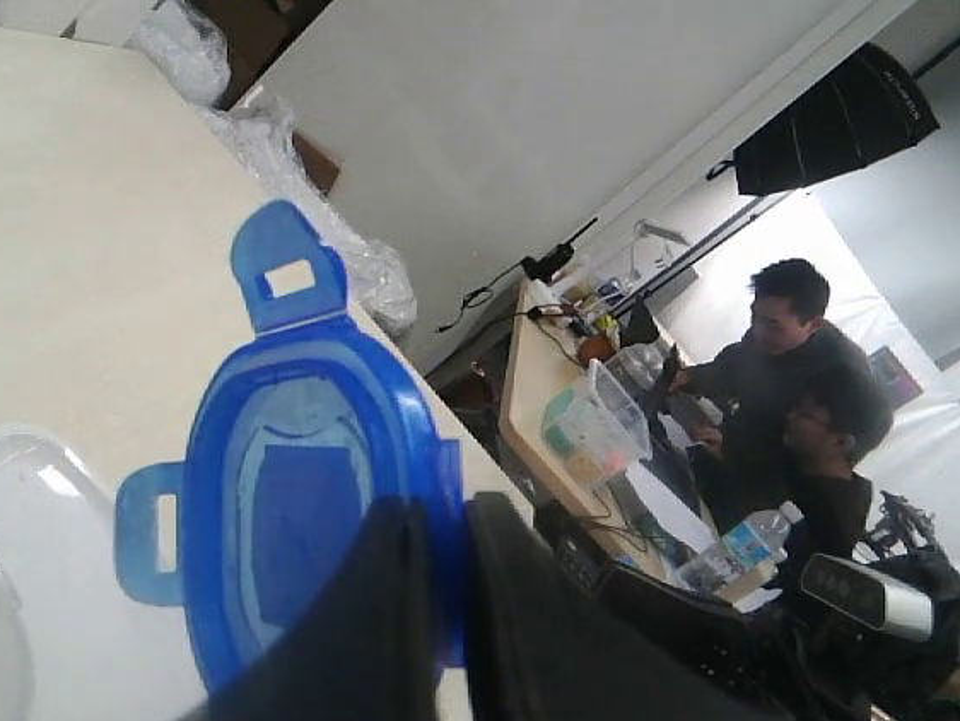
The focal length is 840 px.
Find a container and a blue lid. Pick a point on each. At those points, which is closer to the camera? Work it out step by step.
Container: at (595, 426), depth ≈ 129.4 cm
Blue lid: at (313, 422), depth ≈ 16.0 cm
Comparison: 16.0 < 129.4
Closer: blue lid
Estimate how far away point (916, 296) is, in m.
3.87
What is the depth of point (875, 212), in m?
3.89
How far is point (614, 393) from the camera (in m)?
1.43
